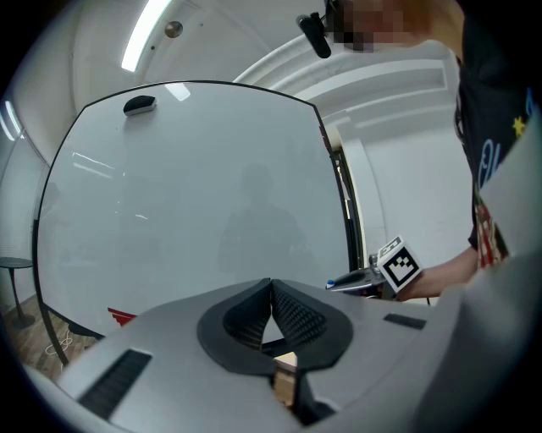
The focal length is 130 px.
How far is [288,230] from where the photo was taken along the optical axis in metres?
0.328

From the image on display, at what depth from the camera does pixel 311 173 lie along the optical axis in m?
0.390

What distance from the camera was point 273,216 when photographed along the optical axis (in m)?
0.322

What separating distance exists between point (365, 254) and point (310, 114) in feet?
2.410

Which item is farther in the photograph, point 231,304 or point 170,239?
point 170,239

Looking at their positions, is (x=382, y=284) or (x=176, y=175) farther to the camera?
(x=176, y=175)

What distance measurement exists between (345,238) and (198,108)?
0.650m

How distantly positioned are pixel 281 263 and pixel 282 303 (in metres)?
0.231

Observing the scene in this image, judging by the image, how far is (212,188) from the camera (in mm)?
287

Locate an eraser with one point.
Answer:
(141,105)

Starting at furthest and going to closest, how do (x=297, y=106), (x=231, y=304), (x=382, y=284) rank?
1. (x=297, y=106)
2. (x=382, y=284)
3. (x=231, y=304)

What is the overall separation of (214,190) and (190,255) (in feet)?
0.520

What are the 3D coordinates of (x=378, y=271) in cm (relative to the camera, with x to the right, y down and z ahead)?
(20.6, 10.5, 19.0)

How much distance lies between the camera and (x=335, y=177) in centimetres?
42.6

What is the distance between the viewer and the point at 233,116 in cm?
34.2

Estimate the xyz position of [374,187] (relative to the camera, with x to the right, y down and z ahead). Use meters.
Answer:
(0.546, -0.154, 0.555)

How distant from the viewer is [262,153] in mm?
348

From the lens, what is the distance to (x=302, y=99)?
72.4cm
